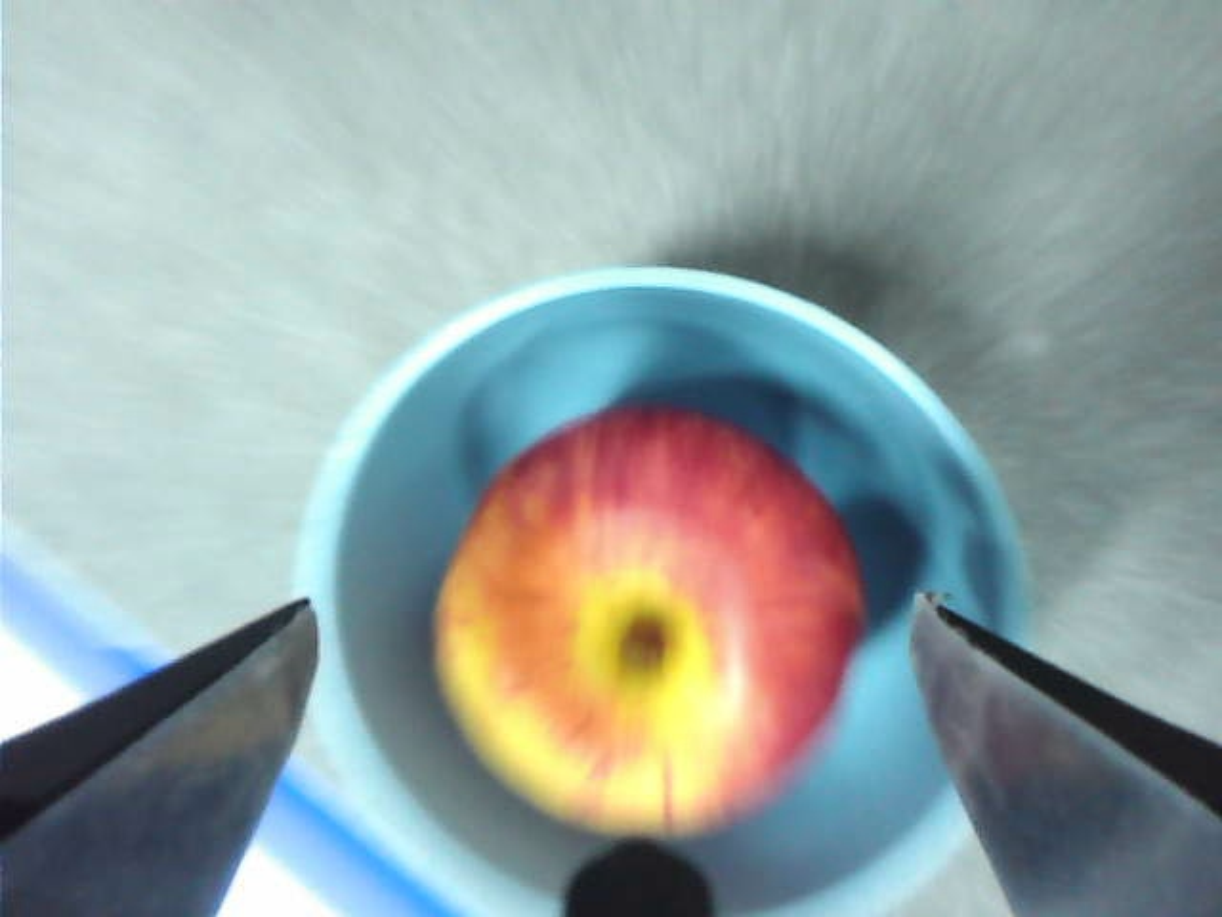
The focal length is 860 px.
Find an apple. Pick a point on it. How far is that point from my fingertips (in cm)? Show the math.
Where the fingertips would meet: at (625, 621), depth ≈ 13.4 cm
Apple: at (652, 616), depth ≈ 14.3 cm
Forward = object depth - fingertip depth = 14.3 - 13.4 = 0.9 cm
Right of the fingertips ≈ 0.4 cm
Down from the fingertips ≈ 0.1 cm
Total distance = sqrt(forward^2 + right^2 + down^2) = sqrt(0.9^2 + 0.4^2 + 0.1^2) = 1.0 cm
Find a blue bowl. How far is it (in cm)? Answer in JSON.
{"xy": [554, 352], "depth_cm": 16.9}
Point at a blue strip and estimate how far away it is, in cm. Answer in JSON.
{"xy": [302, 830], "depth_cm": 23.4}
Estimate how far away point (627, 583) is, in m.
0.141
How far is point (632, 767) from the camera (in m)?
0.149
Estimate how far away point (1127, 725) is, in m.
0.095
